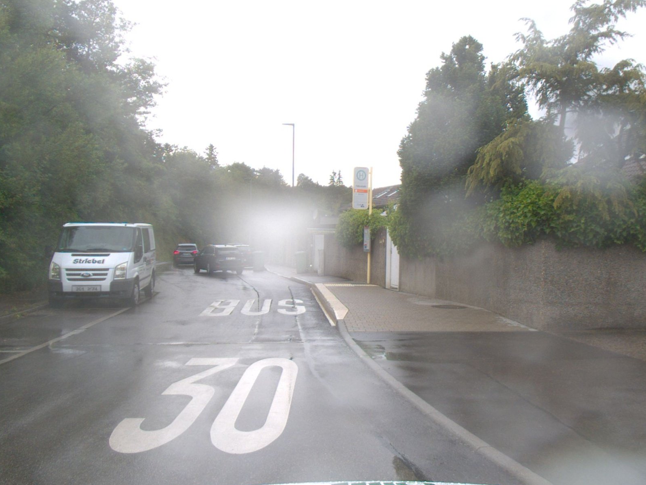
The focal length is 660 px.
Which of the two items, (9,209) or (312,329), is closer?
(312,329)

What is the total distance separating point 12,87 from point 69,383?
8.53 metres

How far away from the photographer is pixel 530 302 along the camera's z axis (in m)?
11.6

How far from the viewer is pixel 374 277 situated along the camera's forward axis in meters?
21.6

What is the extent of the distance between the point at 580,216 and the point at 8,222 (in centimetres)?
1425

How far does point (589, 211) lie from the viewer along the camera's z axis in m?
10.8

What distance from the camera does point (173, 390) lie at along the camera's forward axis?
22.9 ft

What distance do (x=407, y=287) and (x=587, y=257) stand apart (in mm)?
7494

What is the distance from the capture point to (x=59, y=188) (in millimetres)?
20798

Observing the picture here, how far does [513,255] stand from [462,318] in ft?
5.01

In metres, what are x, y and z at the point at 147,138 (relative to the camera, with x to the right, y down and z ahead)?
(-8.75, -4.92, 33.06)

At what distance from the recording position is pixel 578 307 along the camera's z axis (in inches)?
440

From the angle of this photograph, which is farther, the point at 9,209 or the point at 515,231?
the point at 9,209

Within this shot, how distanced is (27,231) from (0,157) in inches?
84.0

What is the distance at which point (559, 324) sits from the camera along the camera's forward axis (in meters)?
11.1

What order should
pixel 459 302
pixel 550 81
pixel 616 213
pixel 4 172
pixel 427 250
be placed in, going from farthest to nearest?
1. pixel 4 172
2. pixel 427 250
3. pixel 459 302
4. pixel 550 81
5. pixel 616 213

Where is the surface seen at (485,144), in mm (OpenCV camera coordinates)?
(3389, -1936, 13541)

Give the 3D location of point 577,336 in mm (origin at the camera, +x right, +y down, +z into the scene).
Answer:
(4141, 1459, 10535)

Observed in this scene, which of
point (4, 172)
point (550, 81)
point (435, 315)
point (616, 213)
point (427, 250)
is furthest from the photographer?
point (4, 172)

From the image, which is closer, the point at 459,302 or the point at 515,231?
the point at 515,231

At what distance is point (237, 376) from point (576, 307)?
21.2 ft

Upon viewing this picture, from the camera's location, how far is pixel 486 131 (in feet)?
44.5

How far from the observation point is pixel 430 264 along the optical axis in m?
16.5
